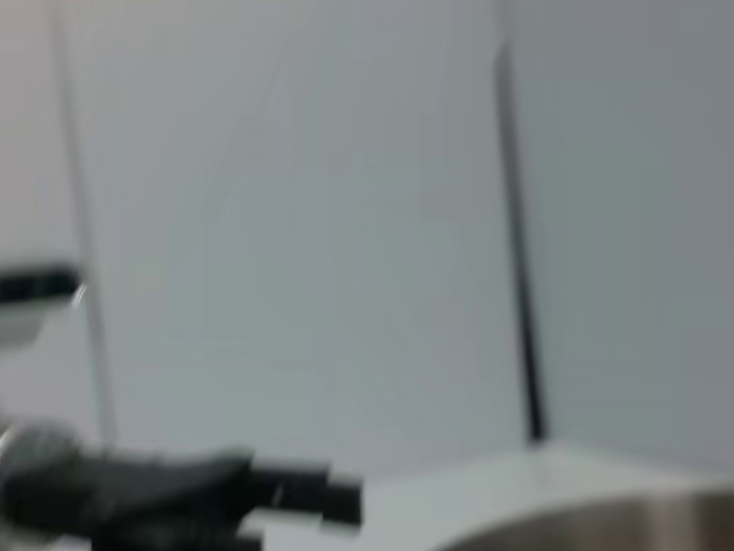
Operator: Quick sanity check: point column 512, row 354 more than 2 meters out from the camera?
Robot: No.
Operator: Find the distance between point column 517, row 77 and the camera. In m, please. No need to be exact.
Robot: 0.98 meters.
Operator: Compute the depth of point column 243, row 250 in camera coordinates. In m, please. No need to be exact.
Robot: 0.89 meters.
Operator: What distance separates point column 146, row 351 from the camera? In m, please. No need to be exact.
Robot: 0.86 meters.
Operator: What is the true 3D distance from point column 344, row 244 to point column 146, row 351? In m, please. No need to be exact.
Robot: 0.20 meters.
Operator: Estimate how far point column 512, row 354 lies from point column 243, row 250 in the physical scene. In m, please. No need to be exact.
Robot: 0.30 meters.
Operator: How far from the camera would you say point column 423, row 148 is? In m, please. No need to be exact.
Robot: 0.98 meters.
